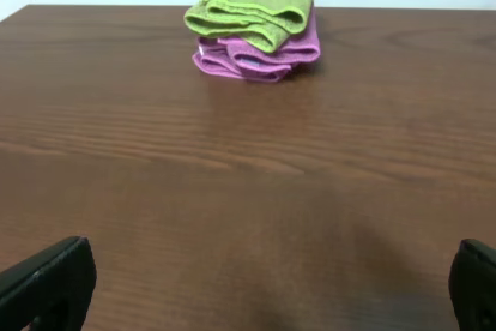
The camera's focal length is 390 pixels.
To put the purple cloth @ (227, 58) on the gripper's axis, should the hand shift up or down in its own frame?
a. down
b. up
a.
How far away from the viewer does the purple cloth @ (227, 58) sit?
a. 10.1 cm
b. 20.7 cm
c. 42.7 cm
c.
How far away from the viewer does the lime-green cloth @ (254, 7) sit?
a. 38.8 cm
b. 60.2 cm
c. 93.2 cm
a.
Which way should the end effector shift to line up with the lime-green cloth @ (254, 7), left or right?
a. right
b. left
b.
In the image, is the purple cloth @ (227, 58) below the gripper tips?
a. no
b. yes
a.
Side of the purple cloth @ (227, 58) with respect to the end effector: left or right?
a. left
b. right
a.
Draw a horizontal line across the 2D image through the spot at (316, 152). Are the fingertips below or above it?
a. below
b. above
a.
